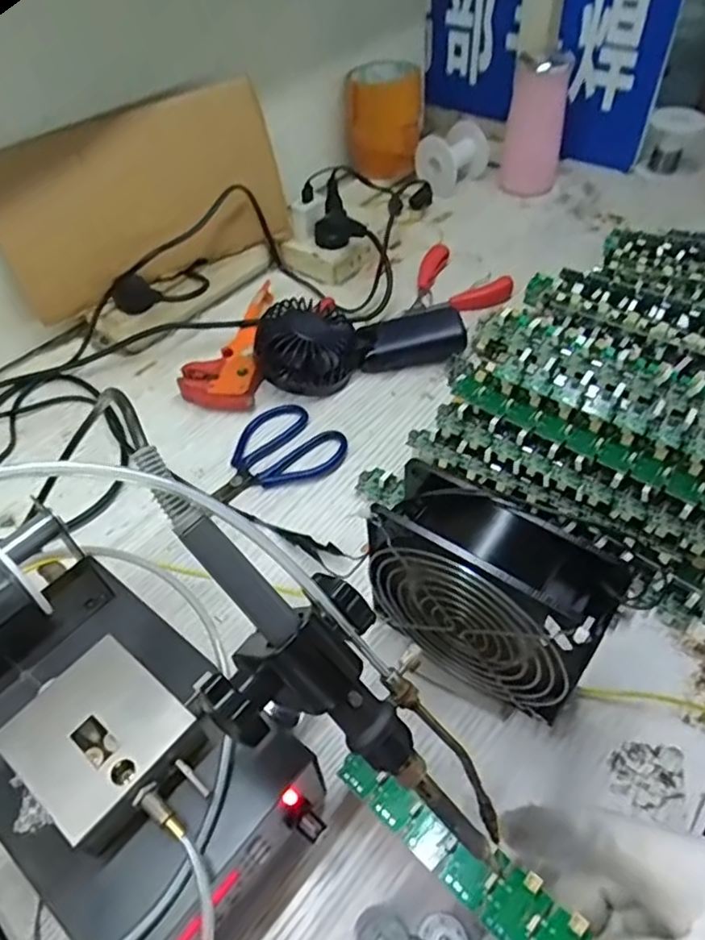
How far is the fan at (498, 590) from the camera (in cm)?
33.1
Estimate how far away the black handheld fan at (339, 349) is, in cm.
55.9
